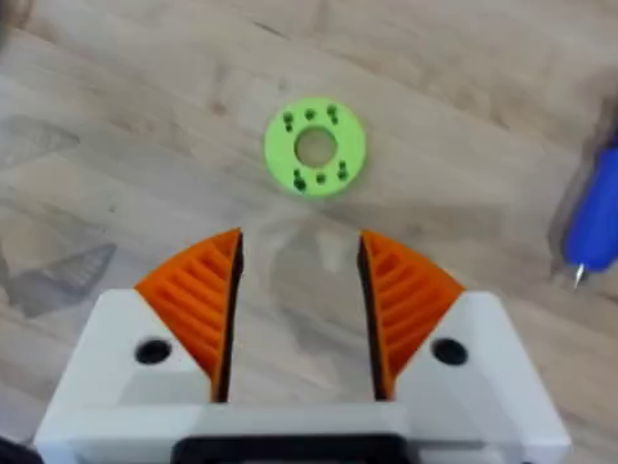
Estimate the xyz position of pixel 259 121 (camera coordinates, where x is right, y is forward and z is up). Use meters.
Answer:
(-0.046, 0.430, 0.101)

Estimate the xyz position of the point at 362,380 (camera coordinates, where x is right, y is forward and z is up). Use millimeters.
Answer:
(49, 445, -139)

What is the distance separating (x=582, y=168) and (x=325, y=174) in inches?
9.40

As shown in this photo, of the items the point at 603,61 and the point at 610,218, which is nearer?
the point at 610,218

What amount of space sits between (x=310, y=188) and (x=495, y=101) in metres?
0.189

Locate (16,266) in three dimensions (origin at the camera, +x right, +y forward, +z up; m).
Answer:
(-0.276, 0.432, -0.032)

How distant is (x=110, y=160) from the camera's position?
0.427 meters

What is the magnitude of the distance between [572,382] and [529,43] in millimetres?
316

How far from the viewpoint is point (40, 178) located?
427mm

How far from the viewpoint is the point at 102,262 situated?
0.433 meters

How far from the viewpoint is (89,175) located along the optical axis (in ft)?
1.403

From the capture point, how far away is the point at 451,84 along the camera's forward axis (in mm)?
436

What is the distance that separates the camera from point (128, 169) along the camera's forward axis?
0.428 metres

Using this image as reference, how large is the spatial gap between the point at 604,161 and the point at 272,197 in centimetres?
29.3

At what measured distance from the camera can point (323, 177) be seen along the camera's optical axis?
42.1 centimetres

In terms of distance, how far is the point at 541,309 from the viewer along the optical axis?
1.467 ft

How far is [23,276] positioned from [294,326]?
0.259 metres

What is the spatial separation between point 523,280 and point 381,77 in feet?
0.748

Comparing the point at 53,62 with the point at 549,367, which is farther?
the point at 549,367

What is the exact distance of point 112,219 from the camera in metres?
0.431
